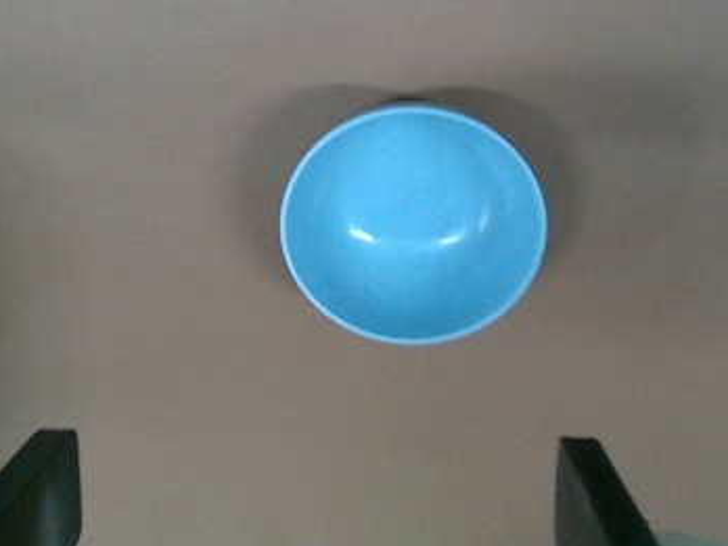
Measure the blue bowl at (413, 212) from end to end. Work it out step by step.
Real size ≈ 13.3 cm
Endpoints: (325, 137), (502, 315)
Apparent size = √((502 − 325)² + (315 − 137)²) = 251 px
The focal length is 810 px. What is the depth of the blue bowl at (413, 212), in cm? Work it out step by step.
Depth = focal length × real size ÷ apparent size = 810 × 13.3 ÷ 251 = 42.9 cm
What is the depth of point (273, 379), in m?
0.522
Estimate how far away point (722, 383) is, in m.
0.508
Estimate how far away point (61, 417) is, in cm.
54.1
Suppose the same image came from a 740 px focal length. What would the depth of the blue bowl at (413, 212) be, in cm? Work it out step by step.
Depth = focal length × real size ÷ apparent size = 740 × 13.3 ÷ 251 = 39.2 cm
